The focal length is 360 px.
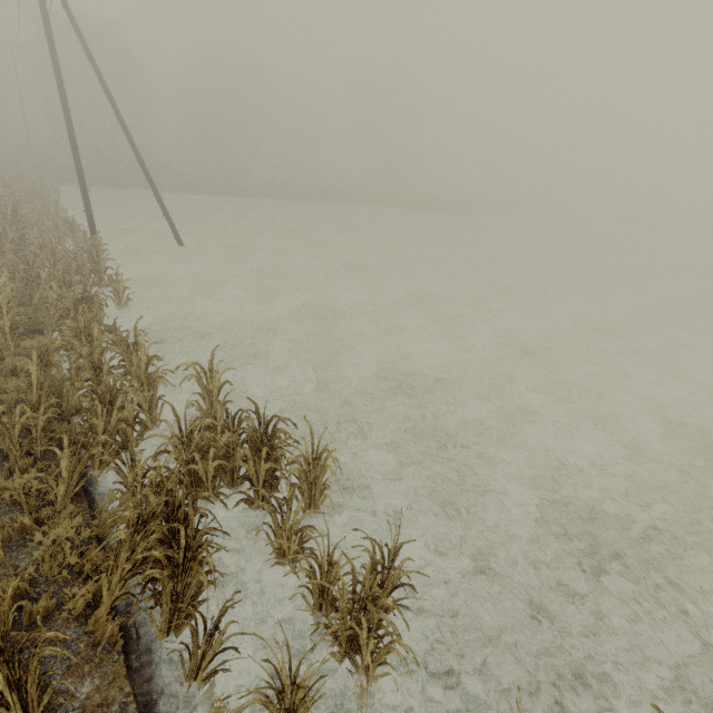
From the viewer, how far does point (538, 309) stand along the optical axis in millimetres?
17297

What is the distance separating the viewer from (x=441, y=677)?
4.26 metres

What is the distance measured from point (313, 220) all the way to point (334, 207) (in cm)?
975

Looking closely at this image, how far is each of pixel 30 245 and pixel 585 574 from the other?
18.8 meters

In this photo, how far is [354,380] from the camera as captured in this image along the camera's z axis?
9.96 metres

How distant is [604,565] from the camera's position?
5781 mm

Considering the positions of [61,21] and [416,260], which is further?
[61,21]

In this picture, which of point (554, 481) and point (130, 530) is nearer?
point (130, 530)

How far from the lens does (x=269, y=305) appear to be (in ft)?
46.5

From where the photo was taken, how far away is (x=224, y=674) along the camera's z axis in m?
4.07

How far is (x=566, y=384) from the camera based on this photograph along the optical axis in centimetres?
1102

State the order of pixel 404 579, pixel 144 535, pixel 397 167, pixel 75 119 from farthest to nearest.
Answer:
pixel 397 167, pixel 75 119, pixel 404 579, pixel 144 535

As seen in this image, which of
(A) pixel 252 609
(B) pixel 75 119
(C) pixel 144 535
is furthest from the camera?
(B) pixel 75 119

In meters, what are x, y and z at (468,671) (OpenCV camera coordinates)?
(1.36, 3.83, 4.34)

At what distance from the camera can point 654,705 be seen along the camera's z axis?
2914 millimetres

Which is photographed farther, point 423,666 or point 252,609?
point 252,609

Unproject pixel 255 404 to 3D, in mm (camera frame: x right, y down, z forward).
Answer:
(-1591, 765, 5625)

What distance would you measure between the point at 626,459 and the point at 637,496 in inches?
46.9

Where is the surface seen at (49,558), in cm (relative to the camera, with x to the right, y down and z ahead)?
(-371, 244, 430)

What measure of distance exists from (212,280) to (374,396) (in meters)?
10.7
